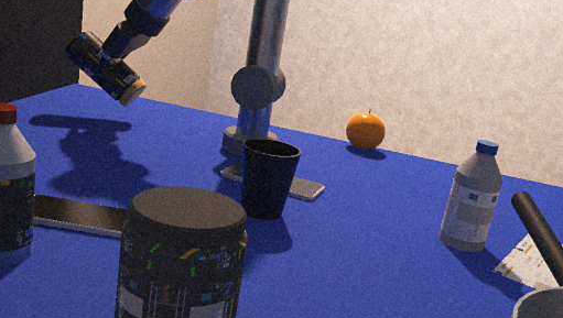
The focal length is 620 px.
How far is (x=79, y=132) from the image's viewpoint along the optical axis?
108.4 centimetres

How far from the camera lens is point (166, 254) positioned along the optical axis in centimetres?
41.5

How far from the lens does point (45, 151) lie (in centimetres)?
96.9

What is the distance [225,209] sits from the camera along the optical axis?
454mm

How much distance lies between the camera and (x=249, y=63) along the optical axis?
1076mm

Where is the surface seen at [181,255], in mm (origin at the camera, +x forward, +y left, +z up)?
(415, 65, -64)

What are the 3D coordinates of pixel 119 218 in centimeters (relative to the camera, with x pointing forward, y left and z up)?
(76.0, 18.9, -7.1)

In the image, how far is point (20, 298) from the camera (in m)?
0.58

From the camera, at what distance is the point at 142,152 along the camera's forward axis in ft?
3.40

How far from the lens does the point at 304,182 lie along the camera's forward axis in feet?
3.28

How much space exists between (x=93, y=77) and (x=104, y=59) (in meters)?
0.06

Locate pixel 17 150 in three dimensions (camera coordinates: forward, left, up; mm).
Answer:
(615, 244, 7)

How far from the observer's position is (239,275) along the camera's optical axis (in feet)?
1.48
